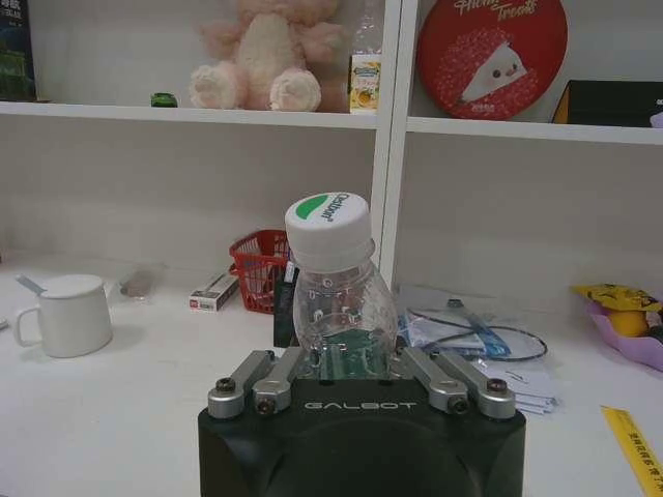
how far away is point (80, 461) from the camera in this shot
Tell me briefly. In camera coordinates, point (80, 461) has a depth of 0.404 m.
Depth estimate for point (409, 317), please. Tell me briefly. The camera's distance to point (409, 317) comes out to 0.641 m.
I'd like to know the distance between point (558, 420) and point (83, 27). Answer in a sentence. The actual distance between point (558, 420) and point (83, 27) is close to 1.086 m.
What distance separates point (553, 25) from the camera? Tell me briefly. The z-distance from the camera to point (553, 25) is 0.594 m.
Give me the range from the camera to point (451, 59). Tell me briefly. Along the camera's viewing axis, point (451, 59) is 0.633 m out.
Check which of point (558, 420) and point (67, 134) is farther from the camera. Answer in a sentence. Of the two, point (558, 420) and point (67, 134), the farther is point (67, 134).
